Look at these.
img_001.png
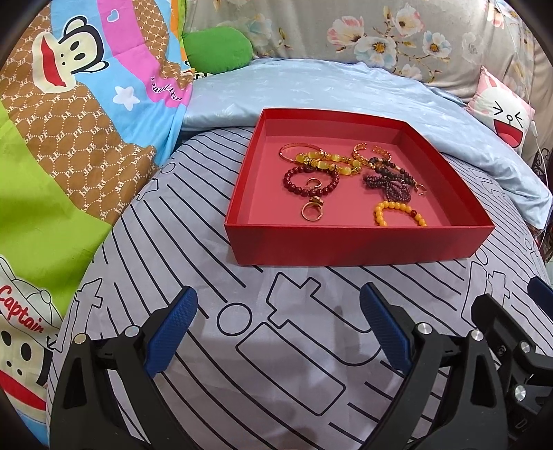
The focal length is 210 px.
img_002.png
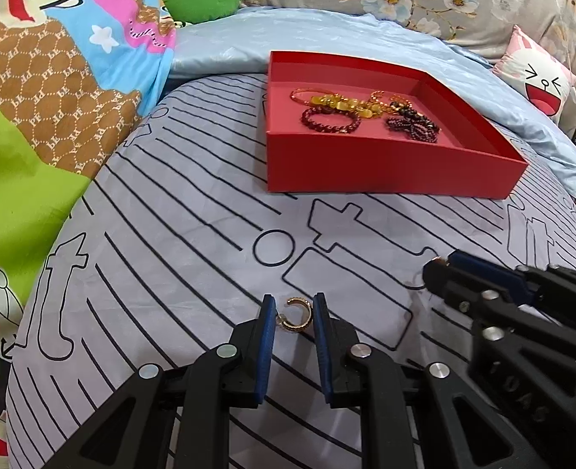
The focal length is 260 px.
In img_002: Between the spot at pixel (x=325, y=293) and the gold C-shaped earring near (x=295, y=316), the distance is 2 centimeters.
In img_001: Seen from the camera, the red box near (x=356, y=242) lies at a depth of 14 centimeters.
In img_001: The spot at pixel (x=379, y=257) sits 15 centimeters from the camera.
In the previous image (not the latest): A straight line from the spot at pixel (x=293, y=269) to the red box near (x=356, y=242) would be 5 centimeters long.
